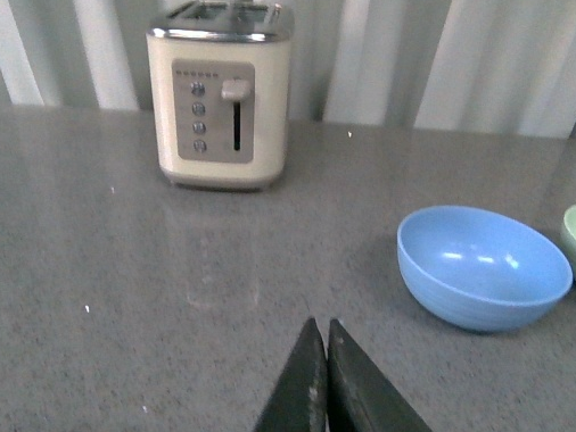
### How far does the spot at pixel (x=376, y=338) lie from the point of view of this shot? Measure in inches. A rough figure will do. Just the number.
14

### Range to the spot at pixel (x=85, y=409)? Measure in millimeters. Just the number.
277

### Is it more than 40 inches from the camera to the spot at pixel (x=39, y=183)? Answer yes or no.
no

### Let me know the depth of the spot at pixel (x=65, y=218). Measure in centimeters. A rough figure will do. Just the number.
47

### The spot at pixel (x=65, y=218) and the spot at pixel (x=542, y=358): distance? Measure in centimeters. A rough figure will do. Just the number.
46

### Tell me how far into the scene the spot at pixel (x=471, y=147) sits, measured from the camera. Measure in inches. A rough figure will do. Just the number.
28

